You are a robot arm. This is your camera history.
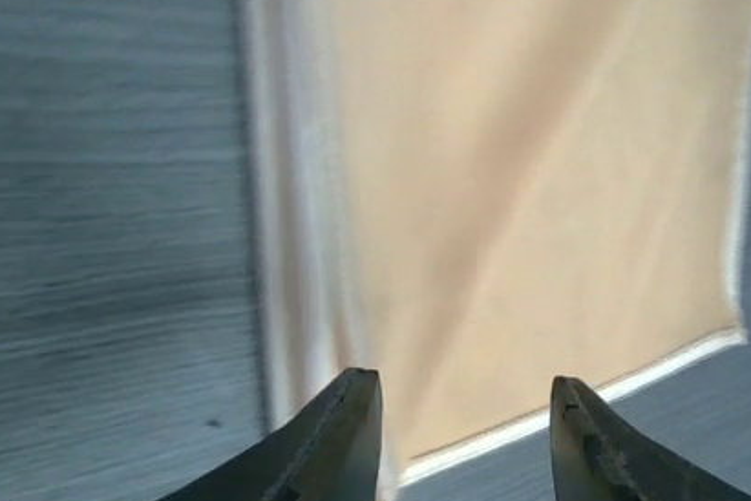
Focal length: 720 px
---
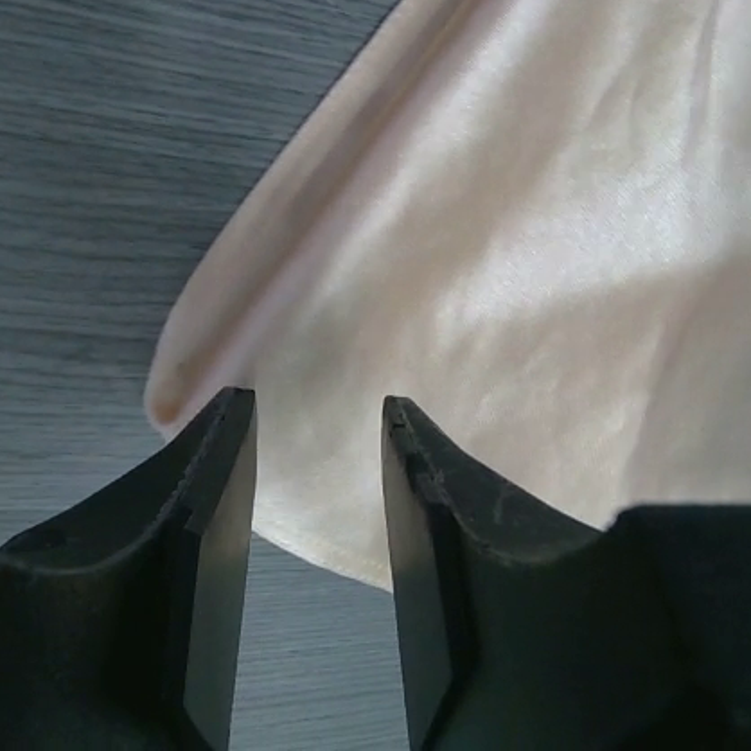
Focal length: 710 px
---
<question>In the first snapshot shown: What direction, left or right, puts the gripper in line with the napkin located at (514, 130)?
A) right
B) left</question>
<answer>A</answer>
